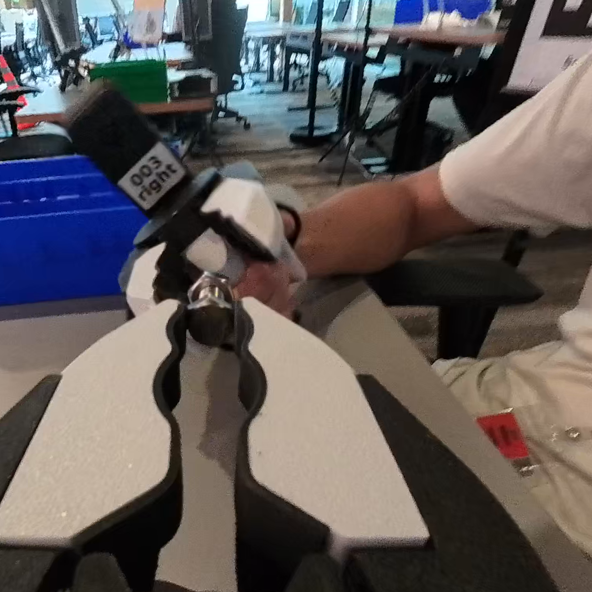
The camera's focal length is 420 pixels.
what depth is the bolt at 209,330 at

~13.0 centimeters

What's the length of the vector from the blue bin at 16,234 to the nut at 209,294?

~33.7 centimeters

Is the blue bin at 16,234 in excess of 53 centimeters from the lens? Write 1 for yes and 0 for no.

0

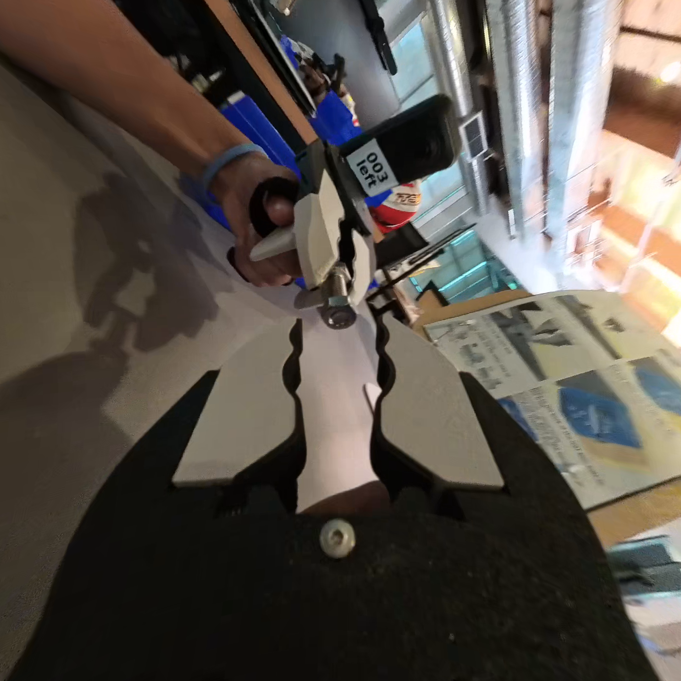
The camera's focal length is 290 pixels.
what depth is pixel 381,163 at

~22.6 centimeters

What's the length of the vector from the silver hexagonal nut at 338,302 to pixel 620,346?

~51.4 centimeters

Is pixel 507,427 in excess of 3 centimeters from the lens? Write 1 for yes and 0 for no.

1

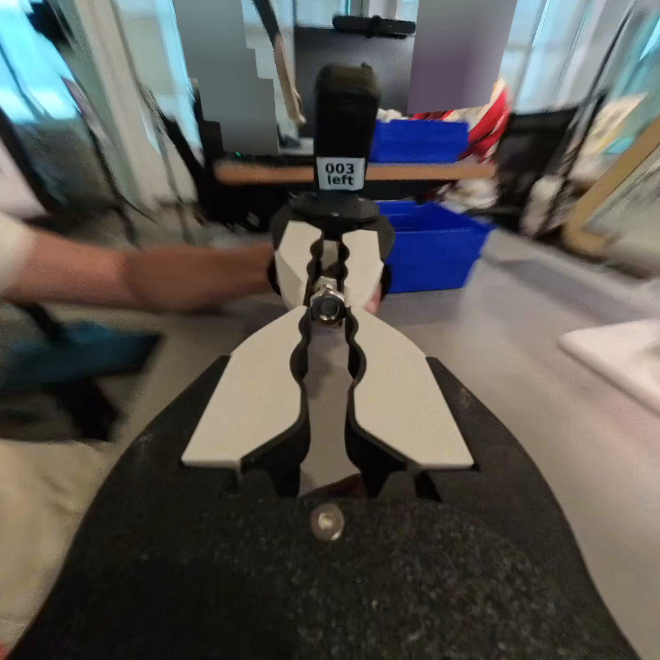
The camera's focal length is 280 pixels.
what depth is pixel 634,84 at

~448.0 centimeters

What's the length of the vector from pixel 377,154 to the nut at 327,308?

~84.9 centimeters

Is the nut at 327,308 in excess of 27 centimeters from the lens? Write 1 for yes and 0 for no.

0

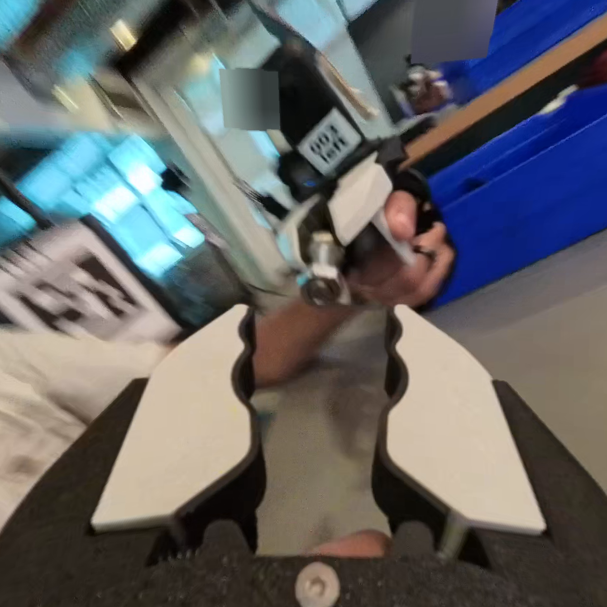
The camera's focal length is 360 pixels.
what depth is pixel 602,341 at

~24.1 centimeters

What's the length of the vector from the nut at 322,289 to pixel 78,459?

~9.9 centimeters

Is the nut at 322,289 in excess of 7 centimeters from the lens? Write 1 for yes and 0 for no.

1

